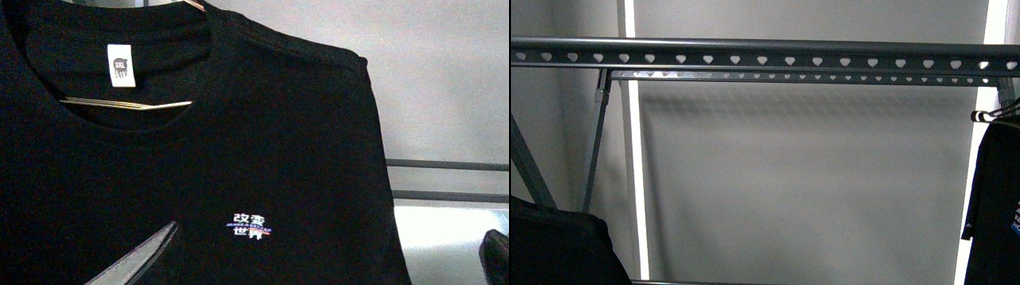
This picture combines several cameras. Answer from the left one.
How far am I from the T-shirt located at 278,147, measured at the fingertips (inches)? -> Roughly 8.6 inches.
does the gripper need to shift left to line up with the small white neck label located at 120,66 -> Yes.
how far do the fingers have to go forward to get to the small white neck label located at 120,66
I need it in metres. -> Roughly 0.207 metres.
